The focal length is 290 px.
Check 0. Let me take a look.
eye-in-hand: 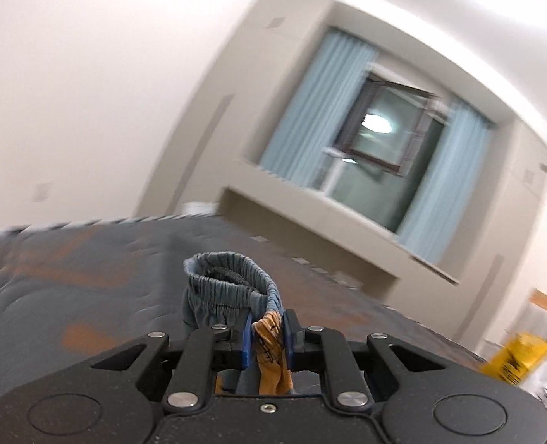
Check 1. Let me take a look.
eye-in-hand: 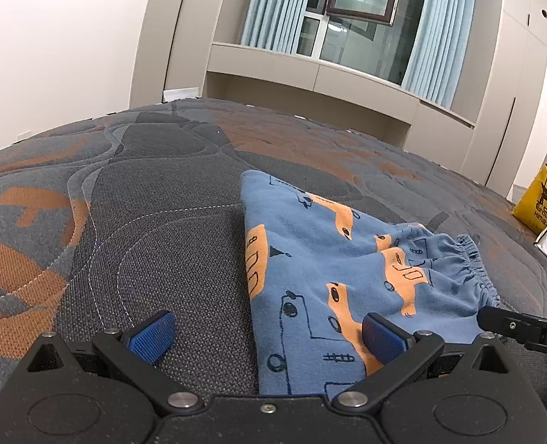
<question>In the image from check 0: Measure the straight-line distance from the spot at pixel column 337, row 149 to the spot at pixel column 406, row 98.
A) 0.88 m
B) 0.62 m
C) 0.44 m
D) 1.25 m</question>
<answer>A) 0.88 m</answer>
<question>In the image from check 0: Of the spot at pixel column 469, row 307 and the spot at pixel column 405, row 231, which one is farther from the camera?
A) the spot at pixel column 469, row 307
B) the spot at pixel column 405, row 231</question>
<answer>B) the spot at pixel column 405, row 231</answer>
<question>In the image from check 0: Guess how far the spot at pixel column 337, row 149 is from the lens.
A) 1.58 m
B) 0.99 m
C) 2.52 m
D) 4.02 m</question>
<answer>C) 2.52 m</answer>
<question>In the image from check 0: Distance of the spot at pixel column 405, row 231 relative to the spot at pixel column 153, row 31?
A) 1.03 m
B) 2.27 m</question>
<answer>B) 2.27 m</answer>
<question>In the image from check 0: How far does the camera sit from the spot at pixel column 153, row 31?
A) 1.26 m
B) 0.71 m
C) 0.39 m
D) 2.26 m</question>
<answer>A) 1.26 m</answer>
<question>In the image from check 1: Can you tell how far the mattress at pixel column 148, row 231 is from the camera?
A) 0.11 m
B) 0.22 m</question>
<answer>B) 0.22 m</answer>
